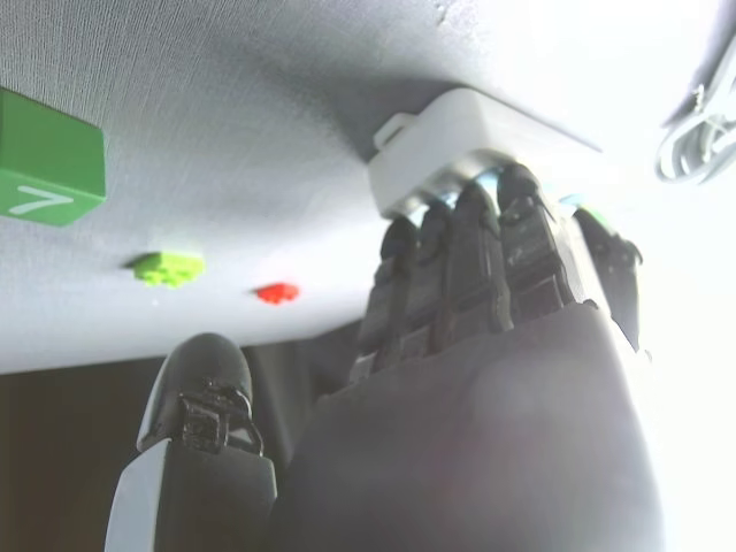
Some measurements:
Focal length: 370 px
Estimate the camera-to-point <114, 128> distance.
12.8 centimeters.

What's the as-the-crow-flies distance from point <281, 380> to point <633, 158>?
66.7 centimeters.

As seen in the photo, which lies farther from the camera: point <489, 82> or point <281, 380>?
Point <281, 380>.

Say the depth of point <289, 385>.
74.4 centimeters.

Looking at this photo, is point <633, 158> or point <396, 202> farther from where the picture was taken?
Point <633, 158>.

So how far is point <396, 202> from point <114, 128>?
10.6 centimeters.

